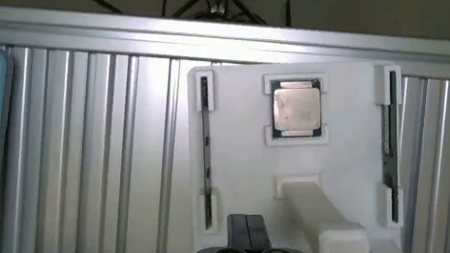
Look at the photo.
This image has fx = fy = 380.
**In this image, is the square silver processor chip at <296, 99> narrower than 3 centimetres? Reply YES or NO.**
NO

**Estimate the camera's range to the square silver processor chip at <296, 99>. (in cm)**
34 centimetres

